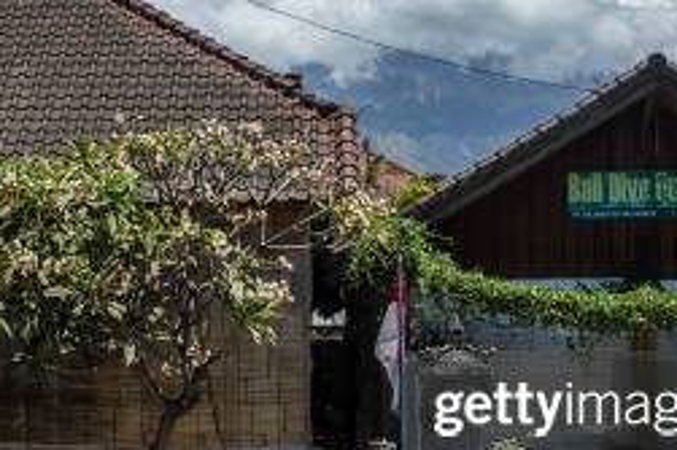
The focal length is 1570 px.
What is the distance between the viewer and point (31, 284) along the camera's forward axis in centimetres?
1165

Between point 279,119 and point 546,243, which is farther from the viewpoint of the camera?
point 546,243

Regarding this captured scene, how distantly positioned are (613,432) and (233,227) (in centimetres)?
697

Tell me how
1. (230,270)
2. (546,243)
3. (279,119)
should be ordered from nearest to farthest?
(230,270) → (279,119) → (546,243)

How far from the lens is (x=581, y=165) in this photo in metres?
17.8

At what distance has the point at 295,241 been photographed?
541 inches

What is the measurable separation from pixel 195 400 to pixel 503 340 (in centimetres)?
512

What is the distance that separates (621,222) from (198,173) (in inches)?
269

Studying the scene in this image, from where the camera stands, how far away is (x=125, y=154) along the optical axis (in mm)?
12312

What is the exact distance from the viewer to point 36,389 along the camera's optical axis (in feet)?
44.3

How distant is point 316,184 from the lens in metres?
13.2

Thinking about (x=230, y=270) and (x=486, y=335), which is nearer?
(x=230, y=270)

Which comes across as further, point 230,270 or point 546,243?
point 546,243

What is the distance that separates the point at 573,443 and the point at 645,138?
11.6 ft

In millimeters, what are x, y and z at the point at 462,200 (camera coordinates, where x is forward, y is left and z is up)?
(16820, -1316, 257)

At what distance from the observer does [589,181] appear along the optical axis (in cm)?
1775

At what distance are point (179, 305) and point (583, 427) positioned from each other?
22.4 ft

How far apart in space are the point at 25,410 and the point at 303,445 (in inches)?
96.0

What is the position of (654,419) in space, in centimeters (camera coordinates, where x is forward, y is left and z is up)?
(1775, -352, -217)

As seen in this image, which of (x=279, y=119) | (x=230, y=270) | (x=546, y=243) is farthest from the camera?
(x=546, y=243)

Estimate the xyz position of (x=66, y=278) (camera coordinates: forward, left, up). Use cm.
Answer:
(1167, 204, -40)

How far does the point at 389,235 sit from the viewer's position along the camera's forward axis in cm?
1497

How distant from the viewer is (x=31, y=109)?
14.7m
